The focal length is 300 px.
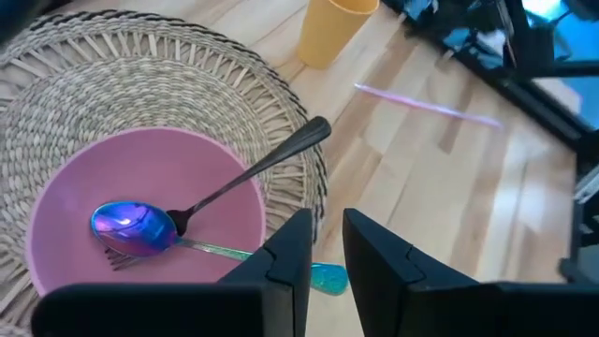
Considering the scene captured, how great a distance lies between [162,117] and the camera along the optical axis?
322mm

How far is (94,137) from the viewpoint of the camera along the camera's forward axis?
0.291m

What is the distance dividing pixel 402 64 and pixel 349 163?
0.767ft

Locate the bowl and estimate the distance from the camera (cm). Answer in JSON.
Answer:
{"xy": [84, 196], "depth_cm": 22.7}

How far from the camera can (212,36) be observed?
38.6cm

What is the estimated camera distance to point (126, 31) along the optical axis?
34.9cm

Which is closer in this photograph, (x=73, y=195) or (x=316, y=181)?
(x=73, y=195)

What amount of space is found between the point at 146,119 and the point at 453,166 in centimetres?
41.2

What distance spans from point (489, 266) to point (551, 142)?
1.090 feet

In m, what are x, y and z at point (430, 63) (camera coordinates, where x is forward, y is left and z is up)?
(0.532, -0.228, 0.191)

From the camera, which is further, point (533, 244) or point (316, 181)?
point (533, 244)

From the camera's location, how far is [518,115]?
560 millimetres

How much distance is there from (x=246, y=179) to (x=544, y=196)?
1.662 feet

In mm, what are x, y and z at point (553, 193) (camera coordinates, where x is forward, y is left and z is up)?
(503, -423, -37)

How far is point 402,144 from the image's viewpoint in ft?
1.410

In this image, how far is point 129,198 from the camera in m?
0.262

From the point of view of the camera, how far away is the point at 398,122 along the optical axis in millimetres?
445

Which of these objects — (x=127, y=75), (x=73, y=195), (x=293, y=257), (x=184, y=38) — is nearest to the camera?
(x=293, y=257)

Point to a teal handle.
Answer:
(324, 275)

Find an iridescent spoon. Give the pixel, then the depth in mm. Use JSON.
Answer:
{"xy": [136, 227], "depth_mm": 236}
